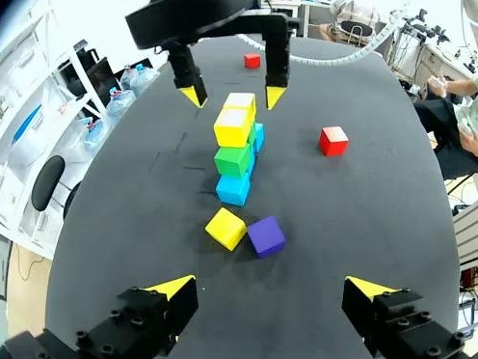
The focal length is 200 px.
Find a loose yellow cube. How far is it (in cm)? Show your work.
Position in the image: (225, 228)
Opposite edges: (217, 241), (236, 216)
Apparent span = sqrt((236 - 217)**2 + (241 - 216)**2) = 31 px
Real span ~ 3.3 cm
Distance from the camera = focal length * real span / apparent span = 200 * 3.3 / 31 = 21.3 cm
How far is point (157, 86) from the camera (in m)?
0.401
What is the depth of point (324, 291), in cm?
19.9
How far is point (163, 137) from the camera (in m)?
0.307
